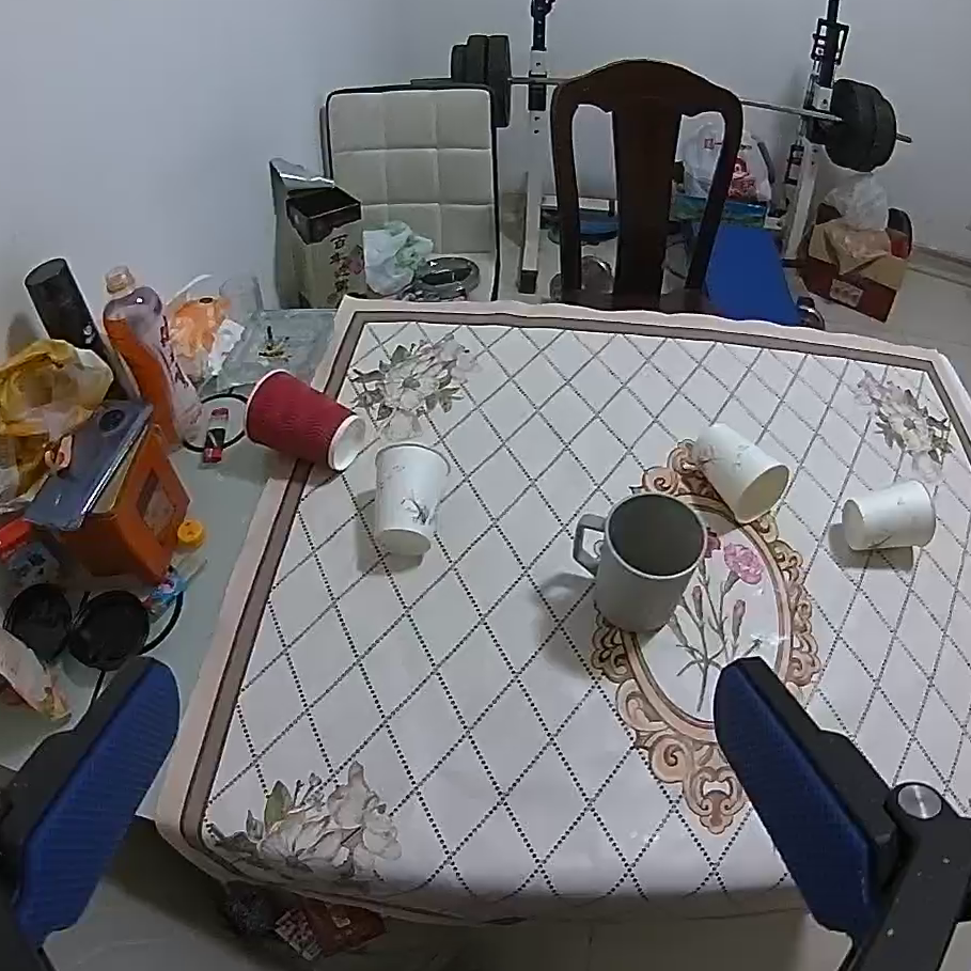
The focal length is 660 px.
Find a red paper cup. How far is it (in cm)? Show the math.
Pixel: (301, 419)
Edge pixels: (250, 395), (357, 455)
Size in the image = sqrt((357 - 250)**2 + (455 - 395)**2) = 123 px
Physical size ~ 13.1 cm
Distance = focal length * physical size / size in the image = 660 * 13.1 / 123 = 70.3 cm
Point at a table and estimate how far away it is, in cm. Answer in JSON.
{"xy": [457, 770], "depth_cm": 47.9}
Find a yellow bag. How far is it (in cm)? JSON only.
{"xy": [31, 406], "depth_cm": 56.1}
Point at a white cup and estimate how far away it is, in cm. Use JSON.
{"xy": [406, 494], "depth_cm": 59.9}
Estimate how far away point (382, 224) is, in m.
1.519
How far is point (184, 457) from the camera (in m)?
0.732
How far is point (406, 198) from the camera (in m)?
1.499
